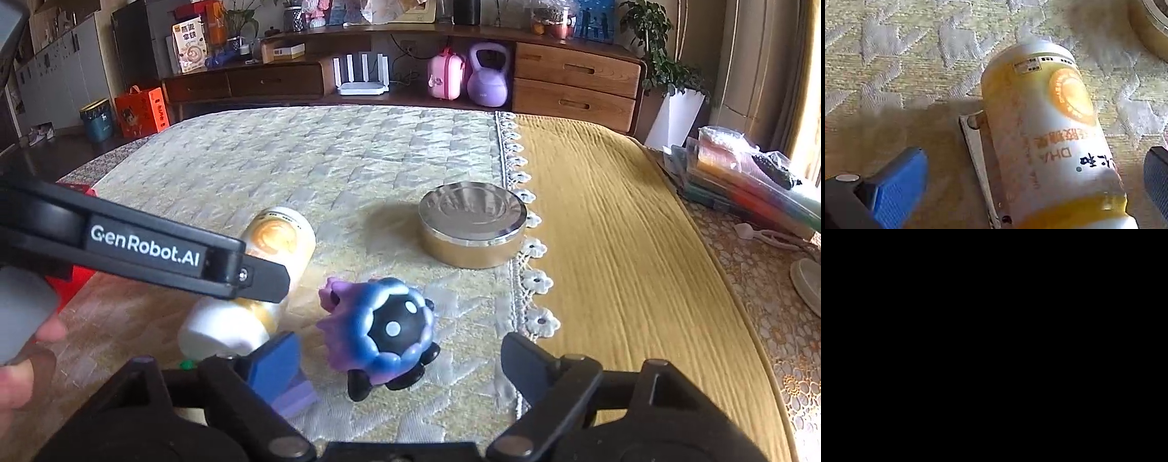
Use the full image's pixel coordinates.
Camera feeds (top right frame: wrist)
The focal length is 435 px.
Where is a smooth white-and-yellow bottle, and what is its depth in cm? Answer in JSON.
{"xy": [1056, 154], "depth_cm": 15.3}
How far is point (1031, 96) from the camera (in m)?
0.168
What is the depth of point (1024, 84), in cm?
17.3
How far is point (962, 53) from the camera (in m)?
0.232
